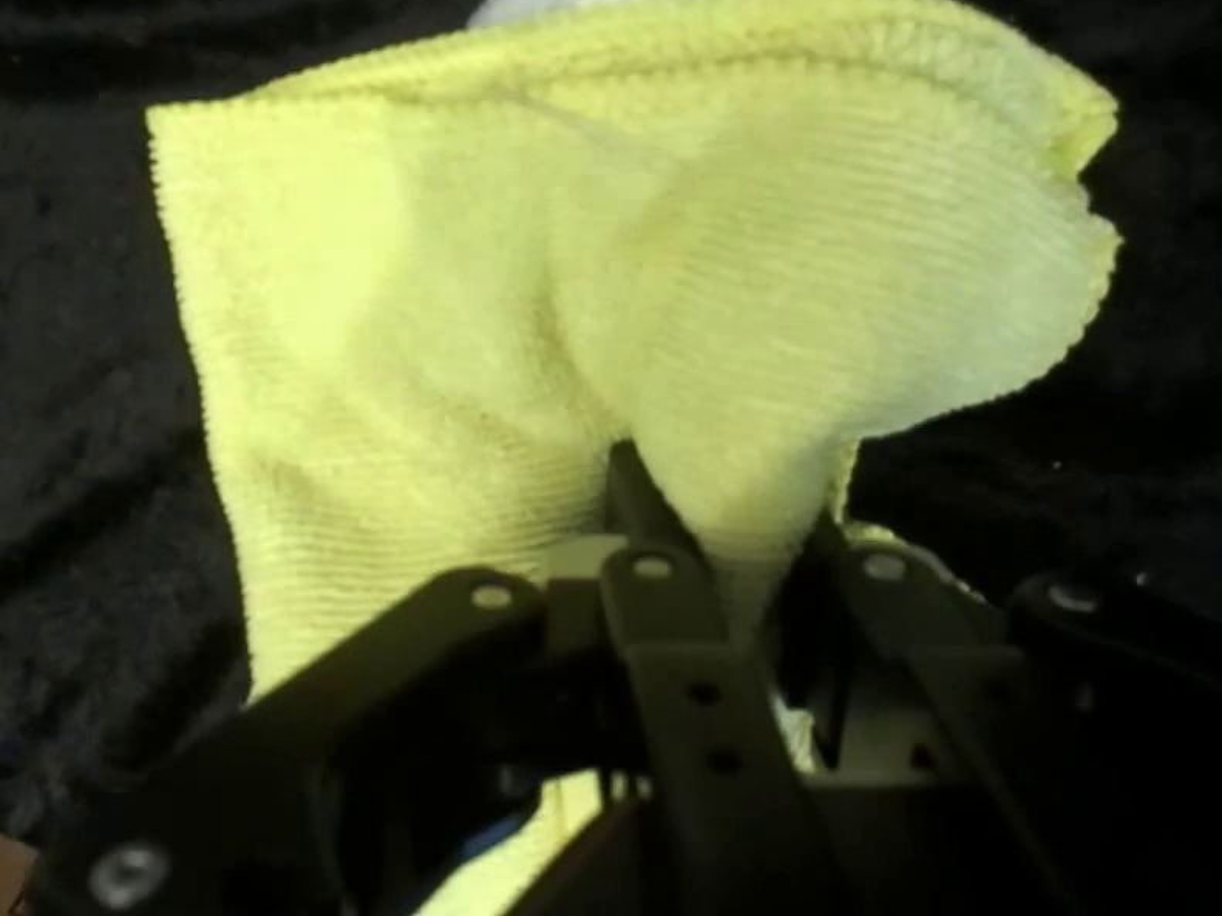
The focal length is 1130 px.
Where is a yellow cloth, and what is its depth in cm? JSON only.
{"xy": [697, 226], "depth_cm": 14.3}
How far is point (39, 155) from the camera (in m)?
0.188
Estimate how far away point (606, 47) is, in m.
0.146
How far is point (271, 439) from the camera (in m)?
0.177
